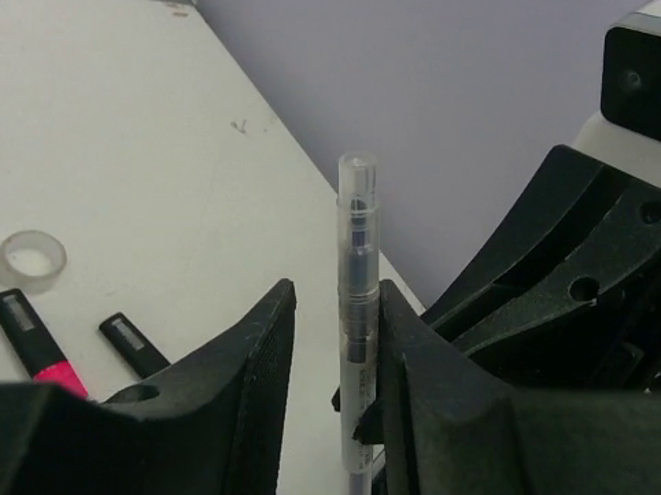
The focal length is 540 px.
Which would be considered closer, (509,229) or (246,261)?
(509,229)

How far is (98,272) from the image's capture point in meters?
0.496

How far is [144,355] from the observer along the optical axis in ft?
1.512

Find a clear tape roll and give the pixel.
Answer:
[33,257]

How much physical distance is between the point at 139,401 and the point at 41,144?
21.44 inches

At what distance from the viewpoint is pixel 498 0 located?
2.166 ft

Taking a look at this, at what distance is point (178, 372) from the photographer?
0.292ft

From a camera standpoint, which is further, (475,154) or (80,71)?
(475,154)

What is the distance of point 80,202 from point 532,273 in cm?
46.8

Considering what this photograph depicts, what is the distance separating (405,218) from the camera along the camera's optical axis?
80.4 cm

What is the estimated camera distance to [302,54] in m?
0.835

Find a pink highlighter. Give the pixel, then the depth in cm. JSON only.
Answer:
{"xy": [39, 336], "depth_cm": 41.7}

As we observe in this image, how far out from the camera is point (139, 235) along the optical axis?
1.797 ft

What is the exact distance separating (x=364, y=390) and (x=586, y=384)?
0.268ft

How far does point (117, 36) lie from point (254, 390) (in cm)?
74.0

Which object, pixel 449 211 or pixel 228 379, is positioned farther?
pixel 449 211

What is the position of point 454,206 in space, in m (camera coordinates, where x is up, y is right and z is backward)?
(0.059, 0.178, -0.758)

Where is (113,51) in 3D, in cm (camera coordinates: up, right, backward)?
(25.0, -27.7, -68.6)

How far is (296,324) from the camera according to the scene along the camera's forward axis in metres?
0.608
